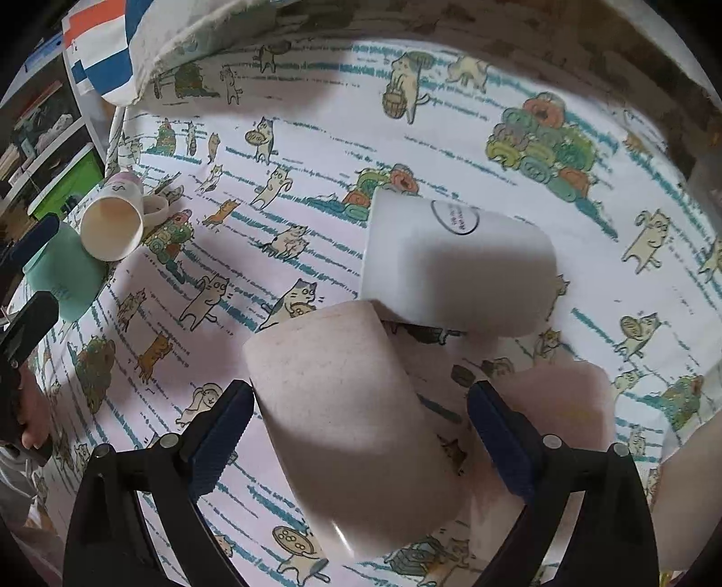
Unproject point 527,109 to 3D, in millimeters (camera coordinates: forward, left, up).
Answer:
(111, -98, 116)

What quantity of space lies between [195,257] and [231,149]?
0.473 ft

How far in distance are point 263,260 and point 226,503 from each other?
0.603 feet

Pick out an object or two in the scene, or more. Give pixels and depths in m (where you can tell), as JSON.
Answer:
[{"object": "pink cup", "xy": [563, 406]}, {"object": "pink-and-white cup", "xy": [118, 216]}, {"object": "white mug", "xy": [456, 267], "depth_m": 0.128}, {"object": "beige cup", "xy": [347, 420], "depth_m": 0.094}]

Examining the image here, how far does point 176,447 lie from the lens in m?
0.063

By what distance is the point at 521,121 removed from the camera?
0.119 m

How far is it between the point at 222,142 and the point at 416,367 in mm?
322

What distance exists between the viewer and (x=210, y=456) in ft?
0.226

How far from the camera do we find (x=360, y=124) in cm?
18.2

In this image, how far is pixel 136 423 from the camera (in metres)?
0.143

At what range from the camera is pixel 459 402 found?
160 mm

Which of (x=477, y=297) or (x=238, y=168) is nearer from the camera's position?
(x=477, y=297)

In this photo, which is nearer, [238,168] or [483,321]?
[483,321]

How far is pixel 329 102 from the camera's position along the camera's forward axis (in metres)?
0.178

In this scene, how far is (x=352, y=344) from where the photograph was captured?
110mm

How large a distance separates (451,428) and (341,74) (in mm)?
256

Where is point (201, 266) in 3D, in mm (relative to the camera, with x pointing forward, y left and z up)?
(214, 141, 34)

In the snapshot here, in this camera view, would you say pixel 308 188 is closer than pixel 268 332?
No
